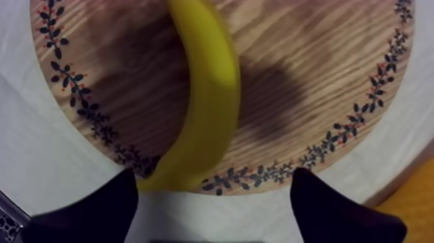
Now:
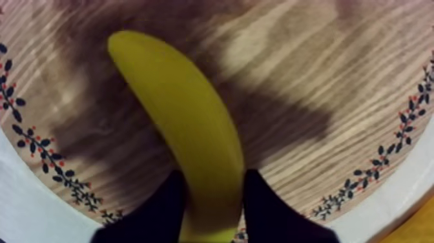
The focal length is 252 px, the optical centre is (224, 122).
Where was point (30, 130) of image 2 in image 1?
[67, 67]
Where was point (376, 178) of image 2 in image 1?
[354, 135]
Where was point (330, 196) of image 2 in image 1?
[314, 146]
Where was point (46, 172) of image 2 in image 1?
[72, 105]
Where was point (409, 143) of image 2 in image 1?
[381, 106]
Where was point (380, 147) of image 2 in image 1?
[355, 104]
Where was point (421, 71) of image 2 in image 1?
[386, 44]
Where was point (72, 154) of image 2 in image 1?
[100, 89]
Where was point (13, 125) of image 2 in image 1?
[52, 62]
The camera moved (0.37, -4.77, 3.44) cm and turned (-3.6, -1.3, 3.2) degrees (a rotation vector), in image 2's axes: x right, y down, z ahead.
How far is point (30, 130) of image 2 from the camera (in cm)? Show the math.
Same point in image 1: (67, 67)
Lens distortion: too large to triangulate
Estimated depth: about 11.6 cm
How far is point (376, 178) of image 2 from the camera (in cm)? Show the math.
Same point in image 1: (354, 135)
Lens distortion: too large to triangulate
Estimated depth: about 15.4 cm
